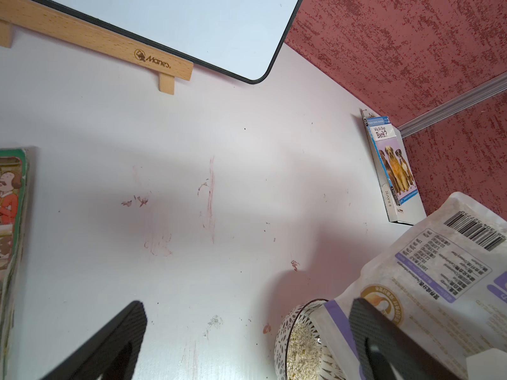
| the breakfast bowl at pixel (285, 332) offset from the fingertips along pointing direction (mm) | 77 |
| left-right and up-down from the gripper axis to the breakfast bowl at pixel (285, 332) (mm) | 39 right and 143 down |
